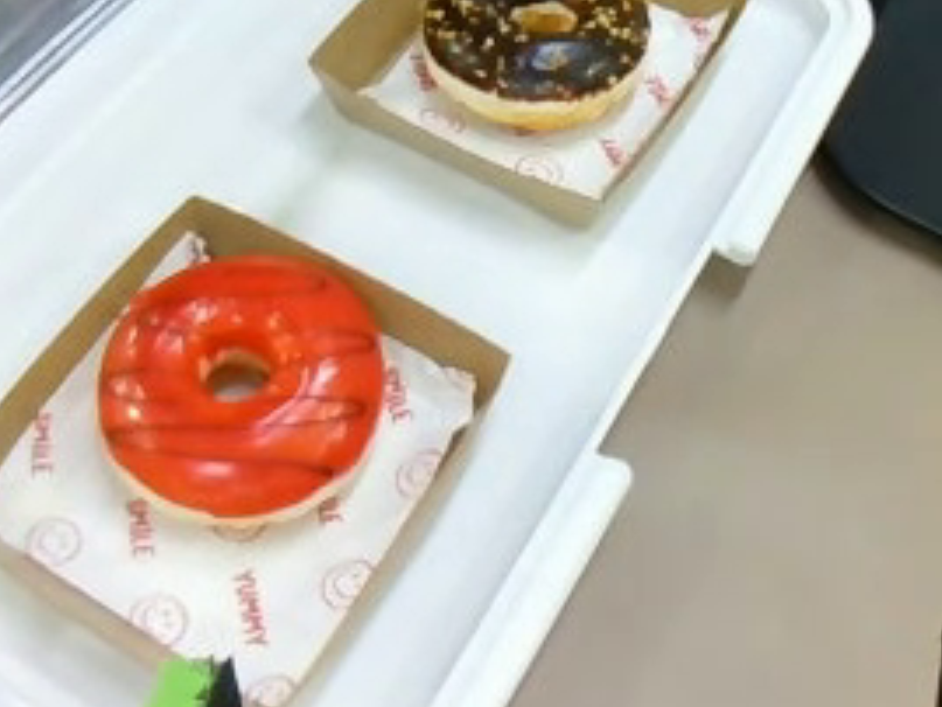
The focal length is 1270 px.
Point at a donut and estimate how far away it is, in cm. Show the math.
Position in the image: (246, 358)
Endpoints: (99, 390), (379, 390)
Apparent size = 379 - 99 = 280 px
Real size ≈ 9.0 cm
Depth = focal length * real size / apparent size = 1270 * 9.0 / 280 = 40.8 cm
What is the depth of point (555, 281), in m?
0.461
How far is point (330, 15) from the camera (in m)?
0.524
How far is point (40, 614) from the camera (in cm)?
37.1
